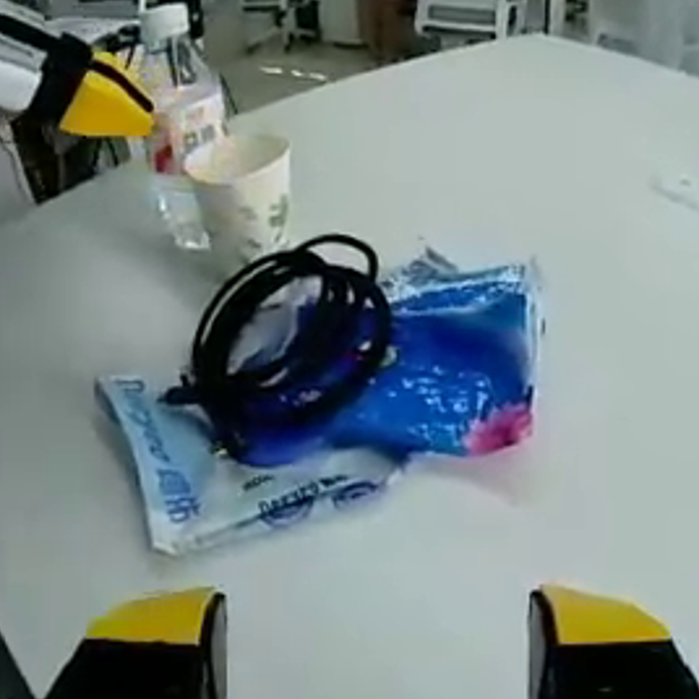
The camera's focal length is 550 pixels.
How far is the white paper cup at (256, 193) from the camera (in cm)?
33.2
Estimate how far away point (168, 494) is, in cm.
22.2
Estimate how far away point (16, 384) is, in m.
0.298
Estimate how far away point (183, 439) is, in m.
0.253
